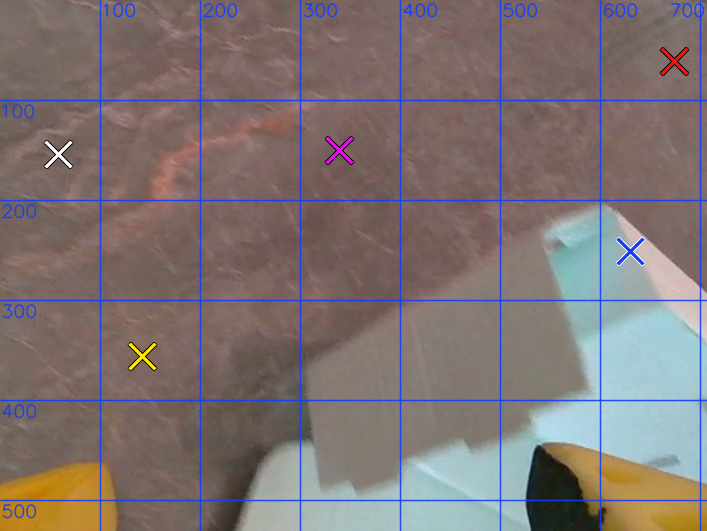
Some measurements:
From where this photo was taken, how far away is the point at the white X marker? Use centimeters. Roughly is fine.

19

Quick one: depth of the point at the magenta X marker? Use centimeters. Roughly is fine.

26

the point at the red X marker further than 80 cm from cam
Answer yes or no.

No

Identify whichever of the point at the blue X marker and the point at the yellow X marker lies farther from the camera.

point at the yellow X marker

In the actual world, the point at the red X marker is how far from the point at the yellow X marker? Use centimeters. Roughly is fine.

56

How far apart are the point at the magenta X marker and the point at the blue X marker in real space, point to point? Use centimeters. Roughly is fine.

14

